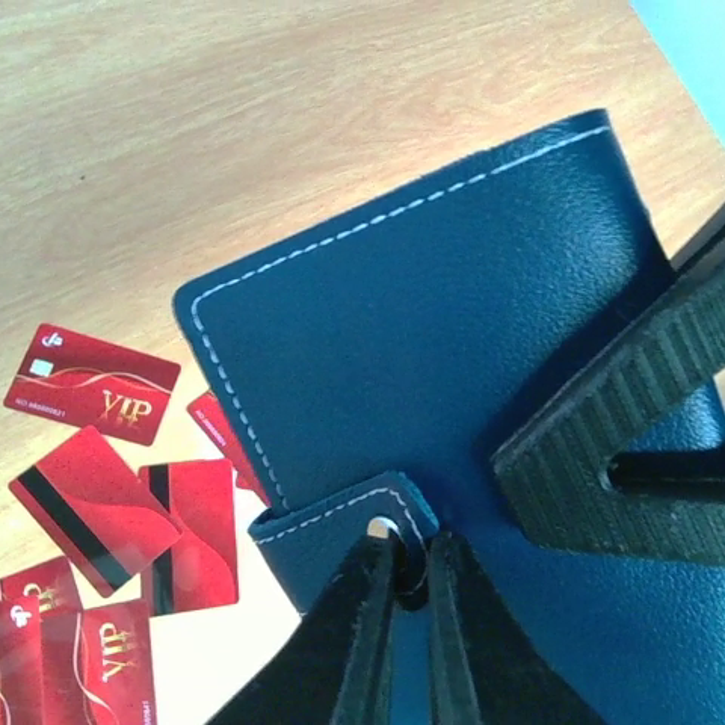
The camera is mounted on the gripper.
Q: Which way should the red credit card @ (76, 378) slide to get farther from the centre of the photo, left or right?
A: left
Q: Should a person facing the camera turn right to look at the red credit card @ (76, 378)?
A: yes
Q: Using top-left origin pixel coordinates, which of the red VIP card @ (80, 491) or the red credit card @ (76, 378) has the minimum vertical coordinate?
A: the red credit card
Q: Hooking the red VIP card @ (80, 491) and towing it rightward across the picture would take it which way, toward the centre or away from the centre?
A: toward the centre
Q: Rejecting the object shown higher in the frame, which of the red credit card @ (76, 378) or the red VIP card @ (80, 491) would be chosen?
A: the red VIP card
